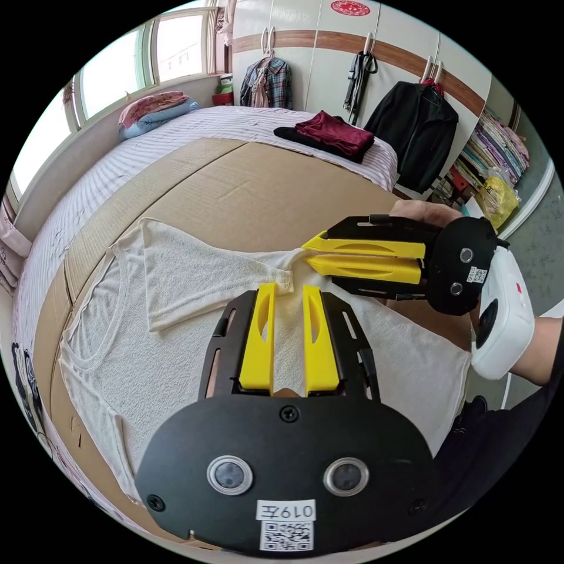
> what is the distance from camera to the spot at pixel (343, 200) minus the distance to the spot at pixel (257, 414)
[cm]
30.3
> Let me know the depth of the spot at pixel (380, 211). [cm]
34.8
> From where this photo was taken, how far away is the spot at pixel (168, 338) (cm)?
20.4
